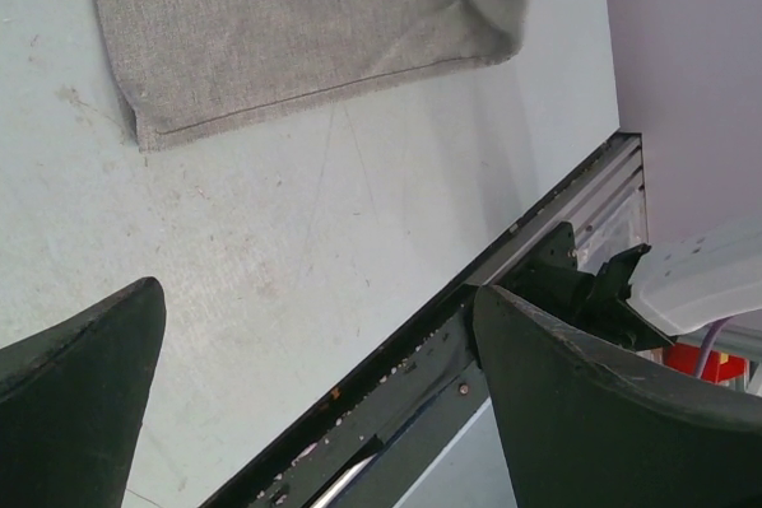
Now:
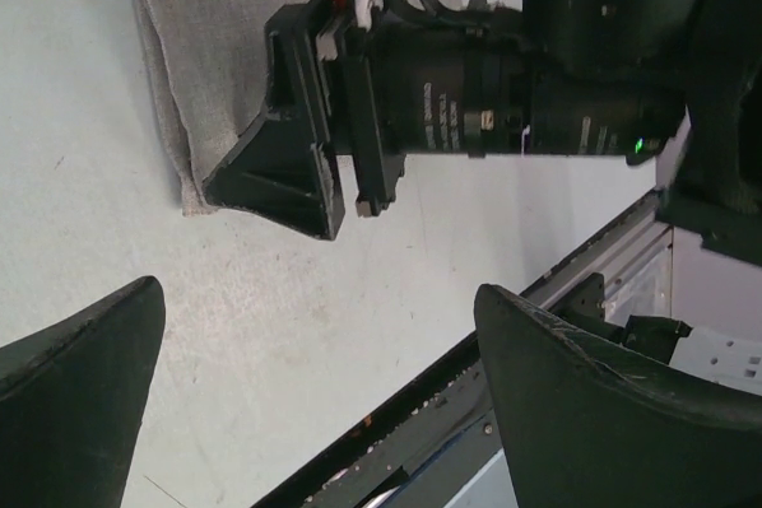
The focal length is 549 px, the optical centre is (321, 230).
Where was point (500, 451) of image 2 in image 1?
[480, 414]
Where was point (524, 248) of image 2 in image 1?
[484, 205]
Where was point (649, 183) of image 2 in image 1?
[613, 125]
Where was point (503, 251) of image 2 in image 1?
[462, 210]
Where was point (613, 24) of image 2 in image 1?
moved
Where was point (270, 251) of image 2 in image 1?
[203, 232]
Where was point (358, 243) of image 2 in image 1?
[299, 215]
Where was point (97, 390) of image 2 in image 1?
on the gripper
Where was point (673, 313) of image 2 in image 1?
[651, 255]
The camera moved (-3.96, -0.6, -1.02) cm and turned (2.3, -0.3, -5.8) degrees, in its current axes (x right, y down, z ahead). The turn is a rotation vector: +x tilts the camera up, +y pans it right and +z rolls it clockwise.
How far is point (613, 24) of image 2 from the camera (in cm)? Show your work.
Same point in image 1: it moved, so can't triangulate
Depth by eye ≈ 15.6 cm
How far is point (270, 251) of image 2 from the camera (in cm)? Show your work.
Same point in image 1: (203, 232)
Lens distortion: small
Corrected for the turn = (203, 232) rotated by (-2.3, 0.3, 5.8) degrees = (205, 242)
Shift in x = 205 - 270 = -65 px
Pixels from centre = 205 - 321 = -116 px
Depth = (focal length · move right - pixels from centre · move ahead) / shift = (549 · (-3.96) - (-116) · (-1.02)) / (-65) = (-2174.04 - 118.32) / (-65) = -2292.36 / (-65) = 35.3 cm
